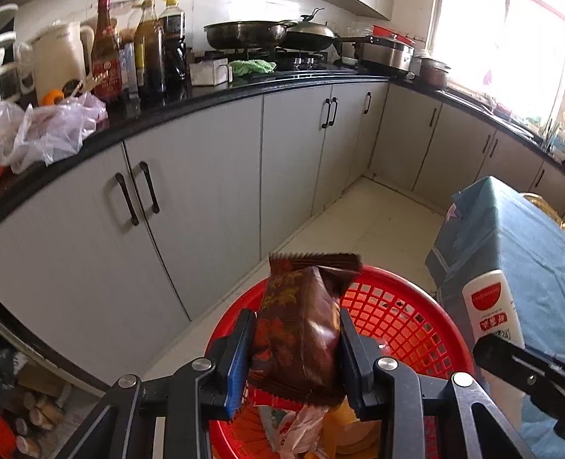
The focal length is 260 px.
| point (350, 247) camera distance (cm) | 125 |
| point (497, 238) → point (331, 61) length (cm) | 150 |
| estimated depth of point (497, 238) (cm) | 28 |
